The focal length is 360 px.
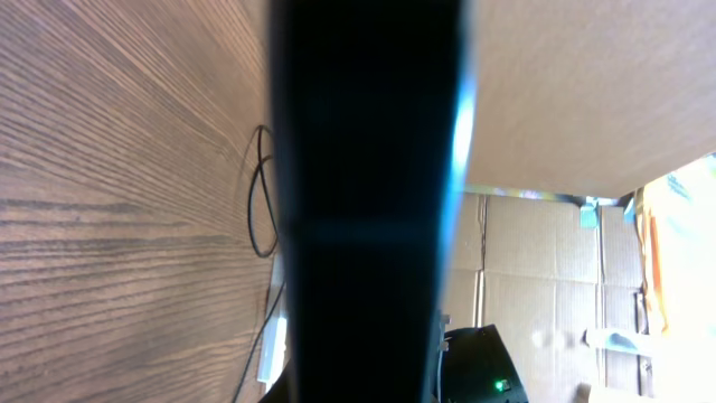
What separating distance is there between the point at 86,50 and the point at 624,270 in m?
1.147

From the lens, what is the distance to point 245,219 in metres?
0.469

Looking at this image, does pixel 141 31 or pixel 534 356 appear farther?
pixel 534 356

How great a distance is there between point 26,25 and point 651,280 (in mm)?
1210

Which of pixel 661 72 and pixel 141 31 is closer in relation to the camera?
pixel 141 31

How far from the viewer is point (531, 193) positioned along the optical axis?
983mm

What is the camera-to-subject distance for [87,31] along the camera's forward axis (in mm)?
212

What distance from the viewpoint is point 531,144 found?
2.299 ft

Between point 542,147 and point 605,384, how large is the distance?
635 millimetres

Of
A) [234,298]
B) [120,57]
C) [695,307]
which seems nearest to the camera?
[120,57]

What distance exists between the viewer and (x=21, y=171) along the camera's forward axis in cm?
18.2

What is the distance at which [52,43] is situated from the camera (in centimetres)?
19.2

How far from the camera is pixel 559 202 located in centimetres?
98.5

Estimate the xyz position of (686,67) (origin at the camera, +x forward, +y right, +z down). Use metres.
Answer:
(0.446, 0.405, -0.166)

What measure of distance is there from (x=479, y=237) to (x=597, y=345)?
0.387 m

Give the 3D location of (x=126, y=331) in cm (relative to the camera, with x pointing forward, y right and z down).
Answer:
(26.8, -17.3, 9.7)

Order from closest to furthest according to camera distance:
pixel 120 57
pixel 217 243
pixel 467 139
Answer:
pixel 120 57 < pixel 217 243 < pixel 467 139

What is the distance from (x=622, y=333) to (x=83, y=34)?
115.6cm

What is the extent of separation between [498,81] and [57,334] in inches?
21.63

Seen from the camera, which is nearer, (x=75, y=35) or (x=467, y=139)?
(x=75, y=35)

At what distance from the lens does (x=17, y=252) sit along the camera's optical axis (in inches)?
7.22

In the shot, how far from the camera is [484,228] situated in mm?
990

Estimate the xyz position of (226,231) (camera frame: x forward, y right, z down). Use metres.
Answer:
(0.417, -0.152, 0.033)
